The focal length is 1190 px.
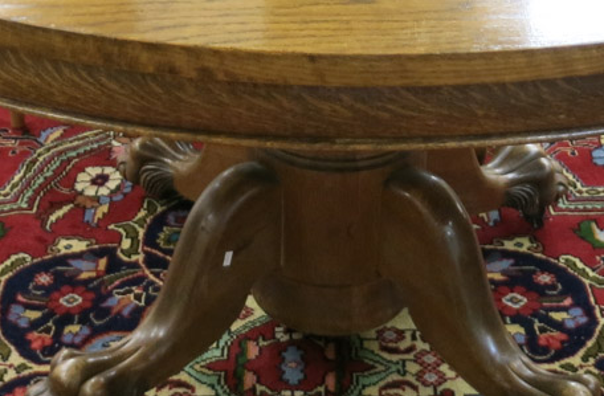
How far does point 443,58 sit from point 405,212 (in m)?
0.66

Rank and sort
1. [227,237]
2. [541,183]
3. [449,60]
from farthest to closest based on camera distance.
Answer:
[541,183]
[227,237]
[449,60]

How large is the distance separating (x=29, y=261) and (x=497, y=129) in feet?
3.73

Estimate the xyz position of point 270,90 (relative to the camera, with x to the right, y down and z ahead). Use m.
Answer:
(-0.02, -0.07, 0.75)

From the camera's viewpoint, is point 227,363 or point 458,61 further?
point 227,363

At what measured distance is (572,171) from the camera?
201 centimetres

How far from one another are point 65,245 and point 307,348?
0.44m

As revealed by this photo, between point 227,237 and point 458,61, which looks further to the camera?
point 227,237

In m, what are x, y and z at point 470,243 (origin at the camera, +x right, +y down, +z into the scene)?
(0.20, 0.05, 1.38)

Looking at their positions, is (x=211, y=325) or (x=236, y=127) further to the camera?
(x=211, y=325)

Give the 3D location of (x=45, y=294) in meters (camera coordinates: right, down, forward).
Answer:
(-0.36, 0.14, 1.71)

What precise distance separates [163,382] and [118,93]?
76 centimetres

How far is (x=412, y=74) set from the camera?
28.5 inches

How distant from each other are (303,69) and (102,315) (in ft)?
3.31

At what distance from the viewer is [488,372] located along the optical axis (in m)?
1.38

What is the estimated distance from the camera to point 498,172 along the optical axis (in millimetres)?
1821

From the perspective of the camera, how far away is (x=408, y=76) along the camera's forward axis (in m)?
0.72

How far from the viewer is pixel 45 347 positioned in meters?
1.61

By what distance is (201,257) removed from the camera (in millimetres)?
1394

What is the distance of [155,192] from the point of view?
189 centimetres

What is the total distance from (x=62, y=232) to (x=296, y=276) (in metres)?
0.50

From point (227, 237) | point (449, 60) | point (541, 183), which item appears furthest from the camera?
point (541, 183)

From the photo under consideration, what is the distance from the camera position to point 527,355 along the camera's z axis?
1.54m
